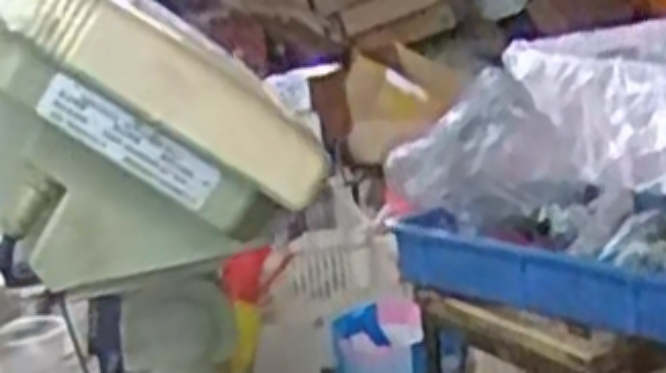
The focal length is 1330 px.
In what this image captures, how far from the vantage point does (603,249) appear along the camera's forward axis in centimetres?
137.9

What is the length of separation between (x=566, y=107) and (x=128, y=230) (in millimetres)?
1491

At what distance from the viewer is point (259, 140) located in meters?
0.535

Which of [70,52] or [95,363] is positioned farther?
[95,363]

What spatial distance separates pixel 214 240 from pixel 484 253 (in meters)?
0.970

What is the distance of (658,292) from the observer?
51.56 inches

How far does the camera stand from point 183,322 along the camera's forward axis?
0.672 meters

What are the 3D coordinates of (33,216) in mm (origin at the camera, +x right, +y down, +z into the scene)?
(-131, 13, 575)

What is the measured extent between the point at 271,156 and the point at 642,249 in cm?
87.0

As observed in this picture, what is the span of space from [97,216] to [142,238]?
21 millimetres

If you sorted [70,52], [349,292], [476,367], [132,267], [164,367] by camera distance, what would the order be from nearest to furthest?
[70,52] < [132,267] < [164,367] < [476,367] < [349,292]

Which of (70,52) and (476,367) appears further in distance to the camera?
(476,367)

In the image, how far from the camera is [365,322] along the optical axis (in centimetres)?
210.4

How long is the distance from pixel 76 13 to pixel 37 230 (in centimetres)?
11.3

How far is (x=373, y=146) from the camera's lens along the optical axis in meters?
2.987

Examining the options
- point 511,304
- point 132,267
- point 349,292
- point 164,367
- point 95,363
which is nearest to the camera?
point 132,267

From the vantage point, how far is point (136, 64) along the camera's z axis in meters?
0.516

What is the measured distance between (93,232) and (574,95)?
1.497 m

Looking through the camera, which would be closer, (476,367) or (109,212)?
(109,212)

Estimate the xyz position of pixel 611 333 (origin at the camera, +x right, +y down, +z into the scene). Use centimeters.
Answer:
(28.1, 14.9, 137.3)

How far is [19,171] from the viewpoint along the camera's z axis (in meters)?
0.570

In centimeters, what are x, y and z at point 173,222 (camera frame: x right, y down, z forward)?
(-6.7, 1.5, 55.4)

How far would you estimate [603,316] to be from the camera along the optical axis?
1378mm
